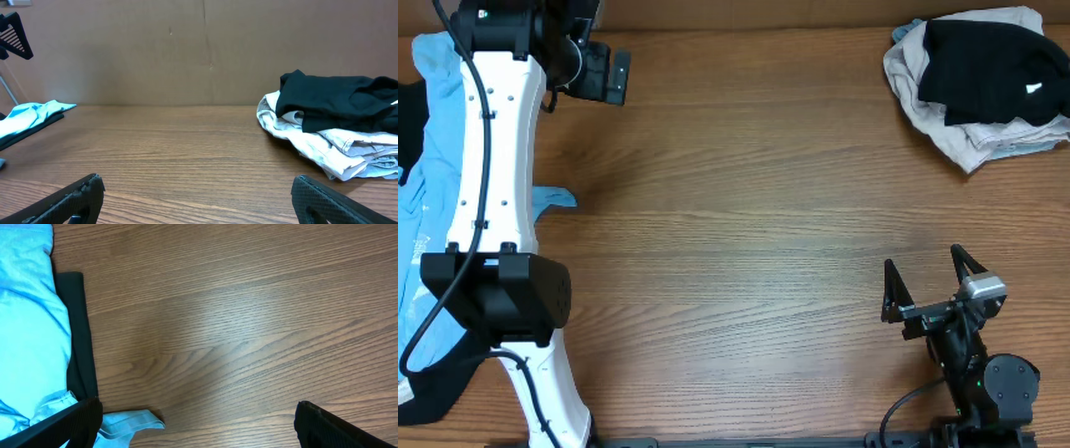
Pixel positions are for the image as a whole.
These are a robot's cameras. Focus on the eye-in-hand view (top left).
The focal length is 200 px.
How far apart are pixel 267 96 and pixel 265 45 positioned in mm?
143

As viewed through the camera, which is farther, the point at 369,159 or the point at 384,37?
the point at 384,37

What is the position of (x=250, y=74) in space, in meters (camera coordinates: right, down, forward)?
(0.155, -0.104, 0.580)

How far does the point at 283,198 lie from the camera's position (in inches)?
12.06

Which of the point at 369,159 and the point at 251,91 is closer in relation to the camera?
the point at 369,159

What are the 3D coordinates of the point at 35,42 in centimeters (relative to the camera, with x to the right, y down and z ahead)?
(-55.9, -23.6, 68.8)

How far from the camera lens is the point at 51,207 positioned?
63 mm

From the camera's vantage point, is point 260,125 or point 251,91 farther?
point 251,91

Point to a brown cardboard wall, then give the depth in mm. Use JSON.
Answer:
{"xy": [185, 50], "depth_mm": 582}

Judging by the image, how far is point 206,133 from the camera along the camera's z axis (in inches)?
19.87

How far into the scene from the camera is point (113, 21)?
0.585m

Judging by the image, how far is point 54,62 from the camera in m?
0.713

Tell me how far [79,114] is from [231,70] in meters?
0.547

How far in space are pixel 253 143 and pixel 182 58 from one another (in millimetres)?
322

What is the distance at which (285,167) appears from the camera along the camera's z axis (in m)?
0.368

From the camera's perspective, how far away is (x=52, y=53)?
0.696 meters

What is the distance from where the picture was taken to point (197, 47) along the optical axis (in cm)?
57.1

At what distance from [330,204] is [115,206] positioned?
33.8 centimetres

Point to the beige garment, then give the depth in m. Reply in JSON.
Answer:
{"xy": [336, 146], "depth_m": 0.315}
